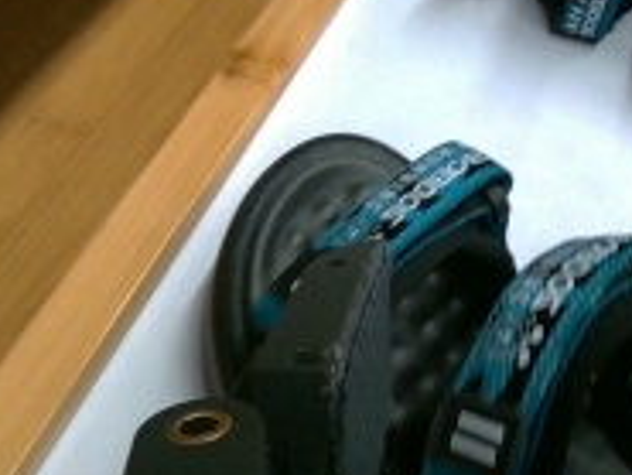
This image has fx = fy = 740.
I want the one farther from the camera, the spot at x=73, y=326 or the spot at x=148, y=42.
I think the spot at x=148, y=42.
10 centimeters — is the spot at x=582, y=131 closer than that to the camera? True or false?
false
Can you tell me whether the spot at x=418, y=230 or the spot at x=66, y=264 is closer to the camera?
The nearer one is the spot at x=418, y=230.
how far the spot at x=582, y=131 from the spot at x=73, y=326
Measure in centimeters. Round it.
roughly 18 centimeters
What's the depth to the spot at x=285, y=76 (centimeters)? Round it.
Around 27 centimeters.
